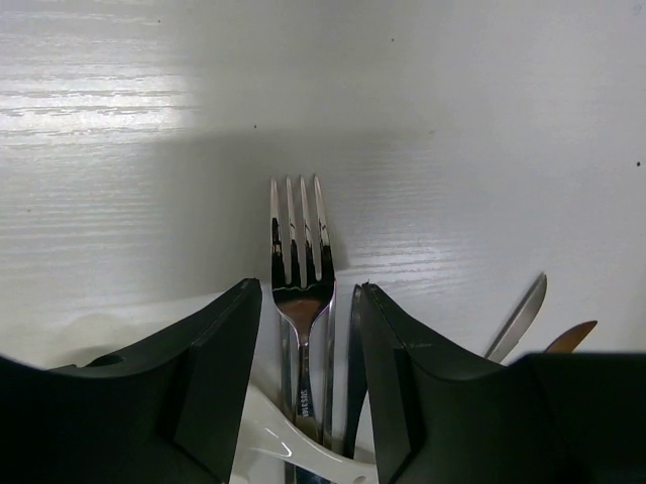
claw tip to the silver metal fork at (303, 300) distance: 0.4 cm
